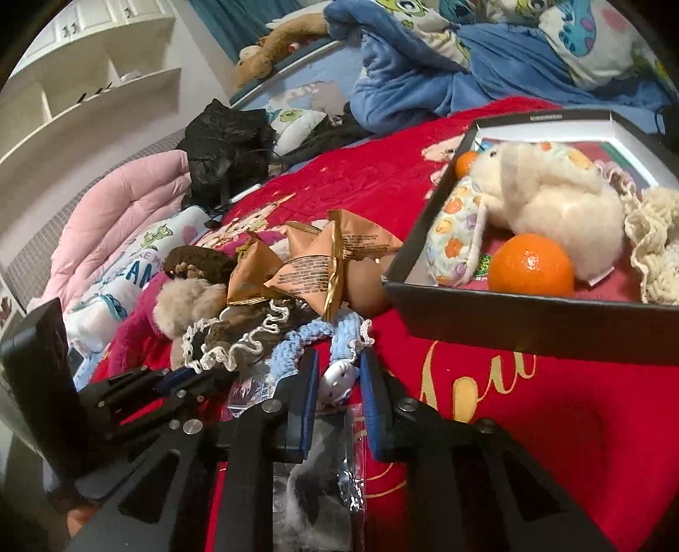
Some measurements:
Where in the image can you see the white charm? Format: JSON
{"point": [338, 380]}
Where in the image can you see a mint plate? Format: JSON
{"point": null}
